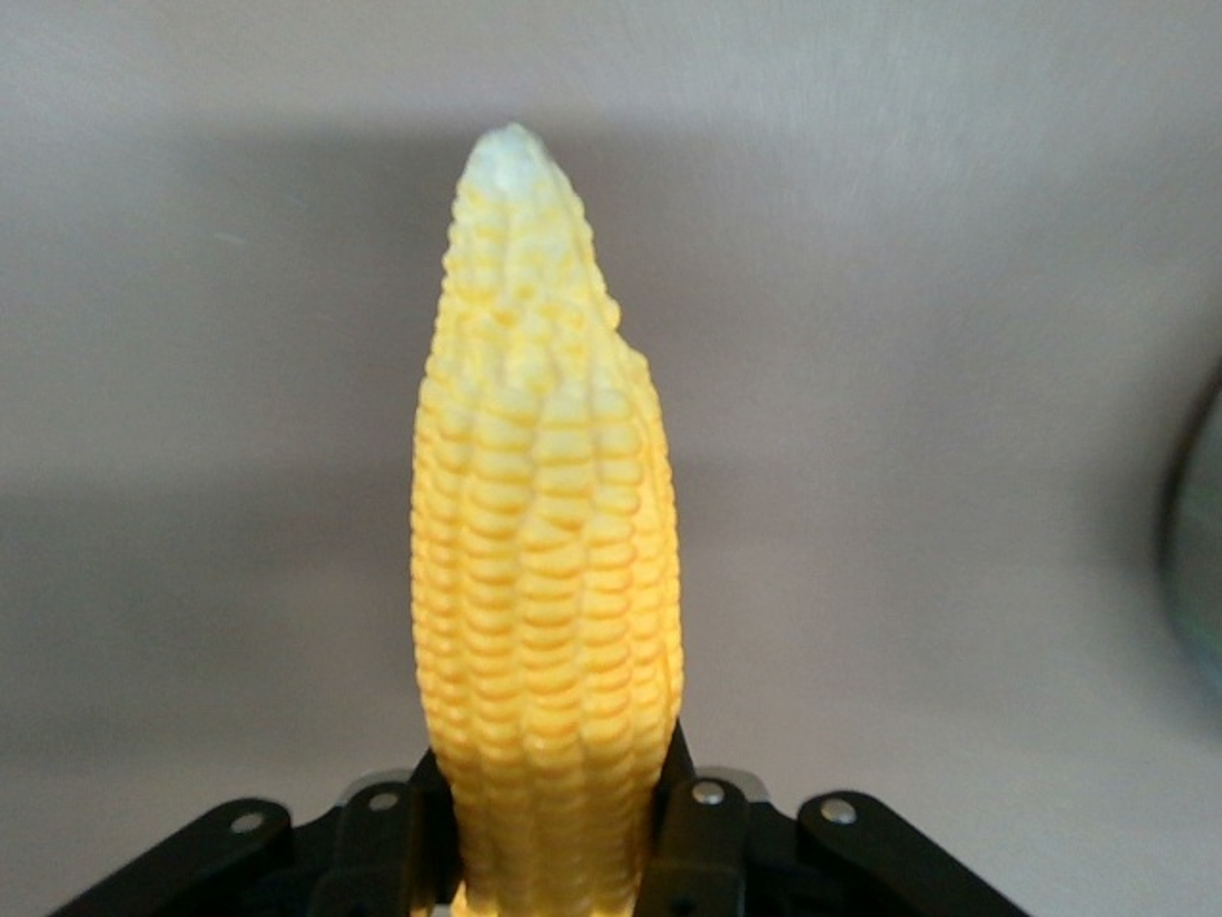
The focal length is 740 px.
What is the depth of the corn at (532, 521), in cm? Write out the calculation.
Real size ~ 3.9 cm
Edges: (412, 527), (674, 516)
Apparent size = sqrt((674 - 412)**2 + (527 - 516)**2) = 262 px
Depth = focal length * real size / apparent size = 740 * 3.9 / 262 = 11.0 cm
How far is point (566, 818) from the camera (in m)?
0.116
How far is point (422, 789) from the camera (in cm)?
12.0
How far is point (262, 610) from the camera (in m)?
0.271
